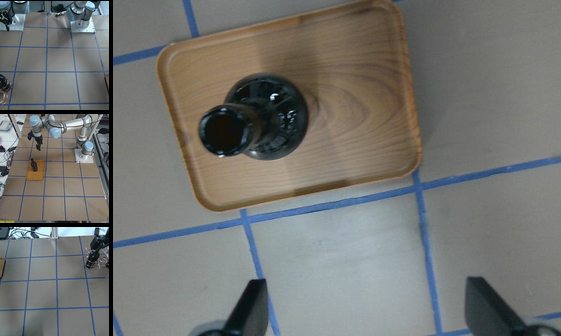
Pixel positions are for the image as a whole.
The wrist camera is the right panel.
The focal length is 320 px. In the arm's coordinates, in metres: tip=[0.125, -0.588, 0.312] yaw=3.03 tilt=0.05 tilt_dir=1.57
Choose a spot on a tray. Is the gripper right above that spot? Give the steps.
Tray: at (358, 84)
Going straight down, the gripper lands at: (346, 178)
Gap right in the picture ≈ 0.015 m
Gap up in the picture ≈ 0.123 m
Picture right, in the arm's axes = (cos(yaw), sin(yaw)) = (cos(3.03), sin(3.03)) = (-0.994, 0.111)
Picture up, in the arm's axes = (-sin(yaw), cos(yaw)) = (-0.111, -0.994)
Move = gap right × picture right + gap up × picture up = 0.015 × (-0.994, 0.111) + 0.123 × (-0.111, -0.994) = (-0.029, -0.121) m
New position = tip + move = (0.125, -0.588) + (-0.029, -0.121) = (0.096, -0.709) m
Distance to move = √((-0.029)² + (-0.121)²) = 0.124 m
Lined up (within 0.02 m)? 0.124 ≥ 0.02, so no
